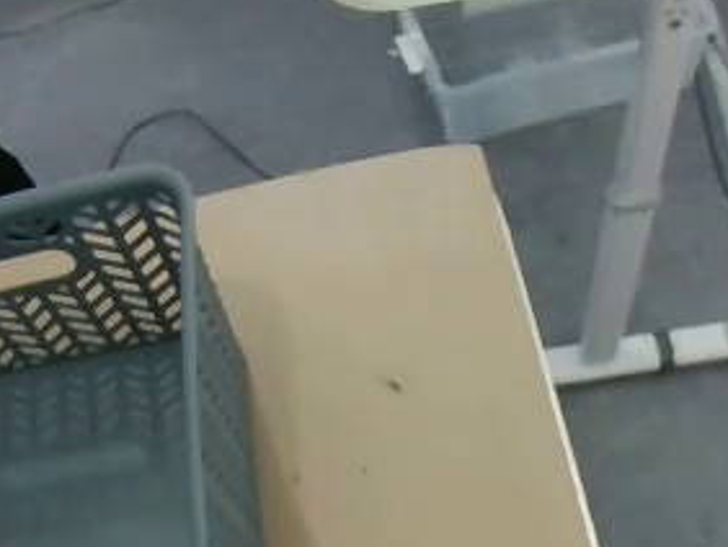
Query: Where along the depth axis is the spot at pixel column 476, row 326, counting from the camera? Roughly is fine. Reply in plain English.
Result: The estimated depth of the spot at pixel column 476, row 326 from the camera is 47 centimeters.
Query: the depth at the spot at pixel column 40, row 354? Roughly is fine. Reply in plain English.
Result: The estimated depth of the spot at pixel column 40, row 354 from the camera is 47 centimeters.
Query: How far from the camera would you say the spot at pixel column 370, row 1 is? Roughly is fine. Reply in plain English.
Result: In camera coordinates, the spot at pixel column 370, row 1 has a depth of 62 centimeters.
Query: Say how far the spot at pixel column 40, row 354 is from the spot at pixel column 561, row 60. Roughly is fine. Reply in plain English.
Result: The distance separating the spot at pixel column 40, row 354 and the spot at pixel column 561, row 60 is roughly 126 centimeters.
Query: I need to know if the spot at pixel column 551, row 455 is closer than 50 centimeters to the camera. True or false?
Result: true
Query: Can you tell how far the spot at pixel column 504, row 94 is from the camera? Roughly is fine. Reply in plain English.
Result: From the lens, the spot at pixel column 504, row 94 is about 160 centimeters away.
